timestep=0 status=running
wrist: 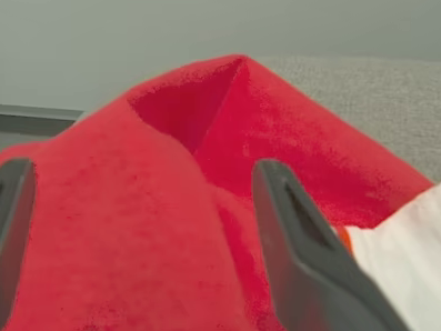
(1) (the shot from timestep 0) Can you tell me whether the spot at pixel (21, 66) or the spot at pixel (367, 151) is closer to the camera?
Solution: the spot at pixel (367, 151)
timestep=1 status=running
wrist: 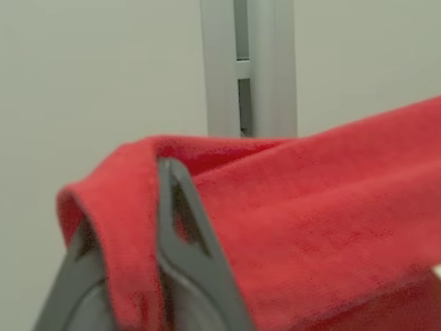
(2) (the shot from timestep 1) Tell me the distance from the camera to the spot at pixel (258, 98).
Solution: 18.8 inches
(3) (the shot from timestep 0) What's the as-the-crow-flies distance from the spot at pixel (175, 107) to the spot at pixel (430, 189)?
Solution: 3.3 inches
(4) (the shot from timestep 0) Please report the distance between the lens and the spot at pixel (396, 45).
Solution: 23.9 inches
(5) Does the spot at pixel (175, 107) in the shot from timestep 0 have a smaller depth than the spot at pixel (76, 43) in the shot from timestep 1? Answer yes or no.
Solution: yes
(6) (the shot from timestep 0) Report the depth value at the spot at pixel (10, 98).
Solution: 30.9 inches
